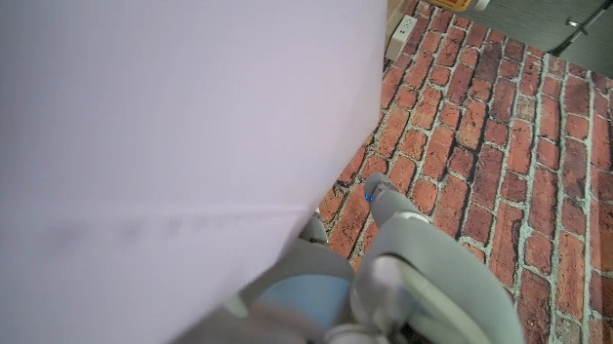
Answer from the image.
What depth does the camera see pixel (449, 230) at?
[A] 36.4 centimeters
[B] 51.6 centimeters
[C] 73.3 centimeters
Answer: [B]
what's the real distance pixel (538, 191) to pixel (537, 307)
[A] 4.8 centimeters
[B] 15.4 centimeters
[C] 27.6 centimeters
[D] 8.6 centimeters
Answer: [C]
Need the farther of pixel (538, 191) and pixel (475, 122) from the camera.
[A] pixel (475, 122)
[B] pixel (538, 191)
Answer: [A]
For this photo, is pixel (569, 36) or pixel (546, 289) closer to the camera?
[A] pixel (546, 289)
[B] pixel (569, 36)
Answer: [A]
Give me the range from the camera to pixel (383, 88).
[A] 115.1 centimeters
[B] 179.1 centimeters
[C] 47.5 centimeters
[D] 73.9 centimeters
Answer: [D]
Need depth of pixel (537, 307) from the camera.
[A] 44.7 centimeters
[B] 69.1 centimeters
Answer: [A]
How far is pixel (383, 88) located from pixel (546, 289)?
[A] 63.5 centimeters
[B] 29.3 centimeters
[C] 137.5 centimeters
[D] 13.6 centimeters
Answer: [A]
